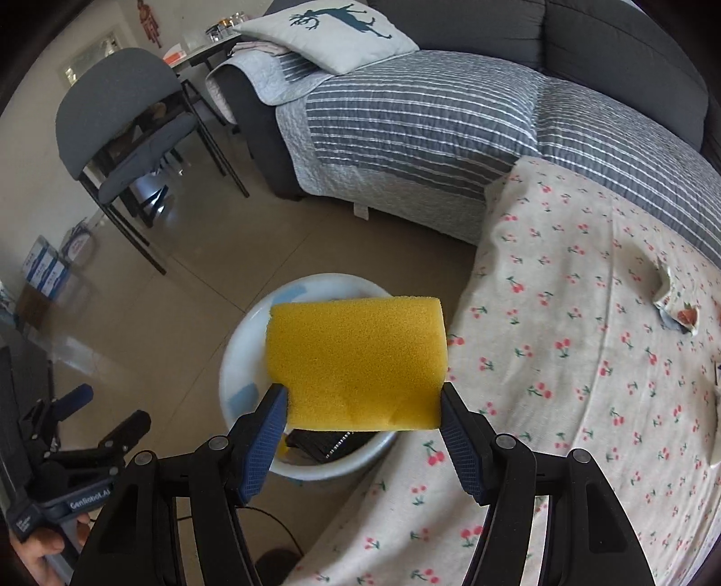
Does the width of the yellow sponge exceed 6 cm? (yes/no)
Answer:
yes
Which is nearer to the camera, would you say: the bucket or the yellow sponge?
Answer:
yellow sponge
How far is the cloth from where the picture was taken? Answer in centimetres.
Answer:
15.2
